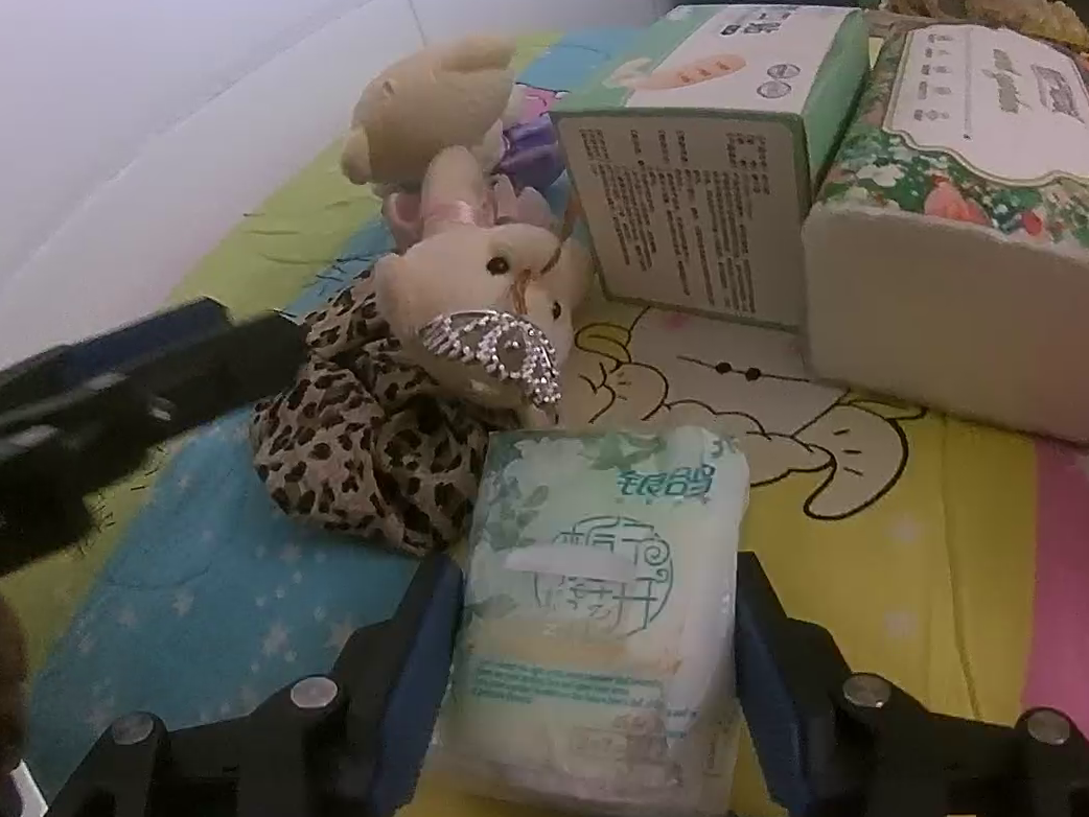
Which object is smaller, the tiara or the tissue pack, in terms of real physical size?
tiara

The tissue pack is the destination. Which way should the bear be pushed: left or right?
right

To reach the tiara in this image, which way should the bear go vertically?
down

